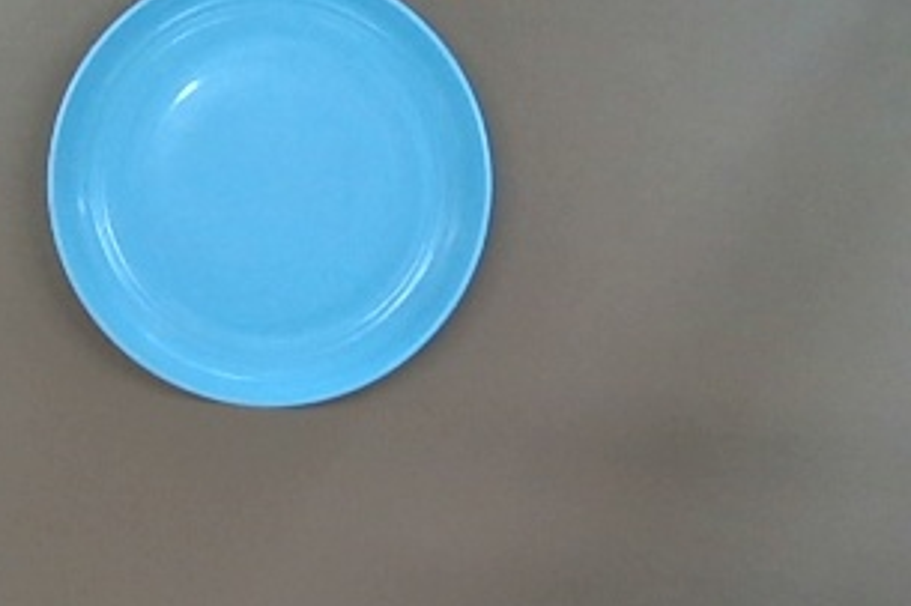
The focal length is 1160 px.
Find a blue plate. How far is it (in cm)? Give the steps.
Pixel: (270, 168)
Opposite edges: (49, 183), (491, 183)
Apparent size = 491 − 49 = 442 px
True size ≈ 20.1 cm
Depth = focal length × true size ÷ apparent size = 1160 × 20.1 ÷ 442 = 52.8 cm
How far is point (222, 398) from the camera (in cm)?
54.2
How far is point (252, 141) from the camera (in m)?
0.531
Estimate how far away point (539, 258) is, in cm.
55.0
